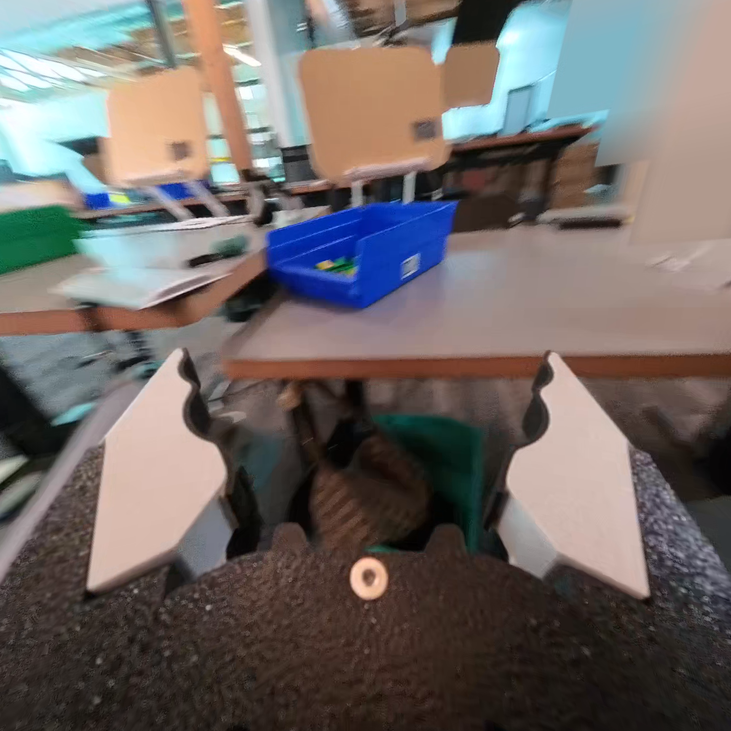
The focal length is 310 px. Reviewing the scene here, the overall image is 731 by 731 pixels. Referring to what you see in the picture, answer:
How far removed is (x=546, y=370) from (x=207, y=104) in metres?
0.975

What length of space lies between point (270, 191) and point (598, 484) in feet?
2.918

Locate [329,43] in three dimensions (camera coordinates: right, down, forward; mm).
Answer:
(-388, -3466, 3306)

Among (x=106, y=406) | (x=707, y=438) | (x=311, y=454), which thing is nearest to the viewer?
(x=106, y=406)

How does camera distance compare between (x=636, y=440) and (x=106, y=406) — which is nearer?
(x=106, y=406)

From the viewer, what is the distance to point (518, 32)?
9.741 ft

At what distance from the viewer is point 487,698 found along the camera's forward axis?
0.039 meters

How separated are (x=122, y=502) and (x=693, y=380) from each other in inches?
70.16

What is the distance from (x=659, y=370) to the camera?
1.028 feet

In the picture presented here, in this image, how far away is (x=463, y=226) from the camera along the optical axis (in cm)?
87.8

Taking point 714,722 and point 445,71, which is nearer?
point 714,722

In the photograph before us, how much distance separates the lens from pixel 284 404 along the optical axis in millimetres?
423

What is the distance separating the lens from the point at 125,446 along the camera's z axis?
7.7cm

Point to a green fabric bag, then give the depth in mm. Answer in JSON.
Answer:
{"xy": [443, 455], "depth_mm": 823}

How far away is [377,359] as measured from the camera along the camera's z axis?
0.354 metres

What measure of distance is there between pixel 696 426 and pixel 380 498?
3.754 feet

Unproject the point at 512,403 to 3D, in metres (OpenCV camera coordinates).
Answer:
(0.589, 0.152, 1.228)

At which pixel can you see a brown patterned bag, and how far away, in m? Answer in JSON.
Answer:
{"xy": [367, 494], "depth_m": 0.574}

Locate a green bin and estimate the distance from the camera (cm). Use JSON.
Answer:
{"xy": [31, 237], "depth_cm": 63.8}

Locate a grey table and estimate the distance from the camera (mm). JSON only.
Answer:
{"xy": [514, 316], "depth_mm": 402}

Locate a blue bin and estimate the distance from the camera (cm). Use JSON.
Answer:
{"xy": [367, 253], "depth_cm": 41.7}

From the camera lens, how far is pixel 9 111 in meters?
3.576
